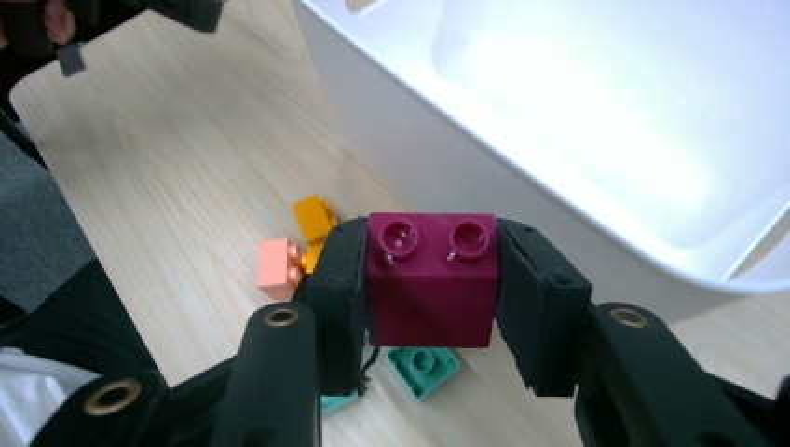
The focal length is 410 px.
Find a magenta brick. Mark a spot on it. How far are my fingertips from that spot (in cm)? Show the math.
Where the fingertips would meet: at (426, 246), depth ~ 11.2 cm
Magenta brick: at (431, 274), depth ~ 9.1 cm
Ahead = object depth - fingertip depth = 9.1 - 11.2 = -2.1 cm
Right of the fingertips ~ -0.1 cm
Down from the fingertips ~ 0.5 cm
Straight-line distance = sqrt(ahead**2 + right**2 + down**2) = sqrt((-2.1)**2 + (-0.1)**2 + 0.5**2) = 2.2 cm
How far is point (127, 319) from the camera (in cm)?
35.8
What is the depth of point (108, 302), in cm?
36.5
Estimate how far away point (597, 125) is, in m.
0.310
